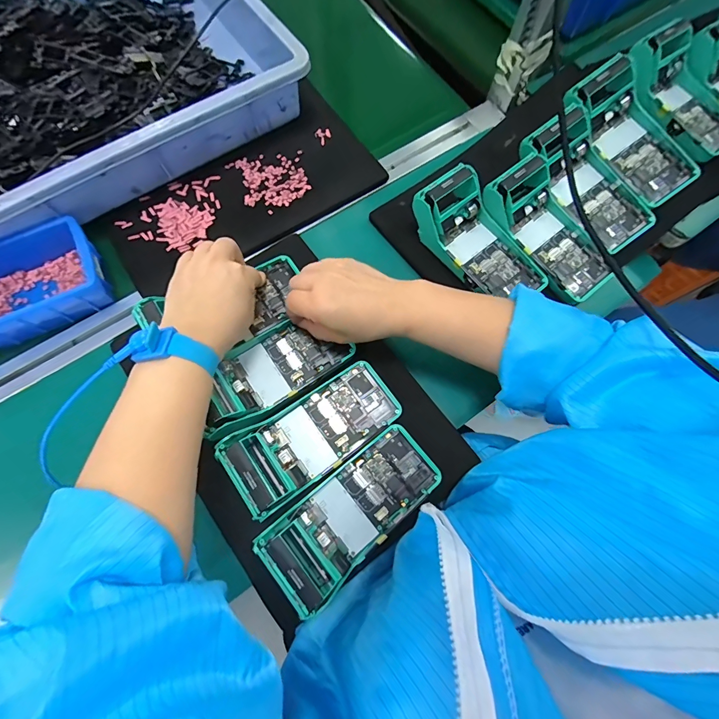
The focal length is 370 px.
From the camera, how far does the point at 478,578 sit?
0.199 metres

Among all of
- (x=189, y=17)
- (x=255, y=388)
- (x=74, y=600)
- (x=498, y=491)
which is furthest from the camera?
(x=189, y=17)

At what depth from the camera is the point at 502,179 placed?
406 millimetres

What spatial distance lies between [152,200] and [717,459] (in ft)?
1.883

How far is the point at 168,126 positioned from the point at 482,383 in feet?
1.436

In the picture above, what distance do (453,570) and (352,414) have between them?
0.196 m

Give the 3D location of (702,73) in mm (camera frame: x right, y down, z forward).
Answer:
(422, -352, 455)

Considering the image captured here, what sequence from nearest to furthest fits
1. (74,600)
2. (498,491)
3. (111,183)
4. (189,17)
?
(74,600) → (498,491) → (111,183) → (189,17)

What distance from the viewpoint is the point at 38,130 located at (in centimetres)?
39.5

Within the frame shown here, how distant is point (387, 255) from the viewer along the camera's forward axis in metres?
0.464

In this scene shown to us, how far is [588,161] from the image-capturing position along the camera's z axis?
1.474 ft

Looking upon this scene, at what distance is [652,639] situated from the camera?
0.464 feet

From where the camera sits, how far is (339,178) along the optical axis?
0.476 m

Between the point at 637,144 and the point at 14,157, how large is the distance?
2.311 feet

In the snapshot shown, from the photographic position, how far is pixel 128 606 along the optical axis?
6.95 inches

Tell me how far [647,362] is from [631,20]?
1.766 ft

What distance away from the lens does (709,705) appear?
0.128 meters

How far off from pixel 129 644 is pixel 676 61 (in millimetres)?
756

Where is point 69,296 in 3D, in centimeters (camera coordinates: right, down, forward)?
(-30.3, -6.6, 38.6)

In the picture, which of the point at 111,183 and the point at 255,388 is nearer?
the point at 255,388

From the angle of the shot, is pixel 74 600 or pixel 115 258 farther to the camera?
pixel 115 258

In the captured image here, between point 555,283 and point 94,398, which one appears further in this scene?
point 555,283

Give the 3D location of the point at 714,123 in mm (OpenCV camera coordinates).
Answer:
(435, -290, 453)
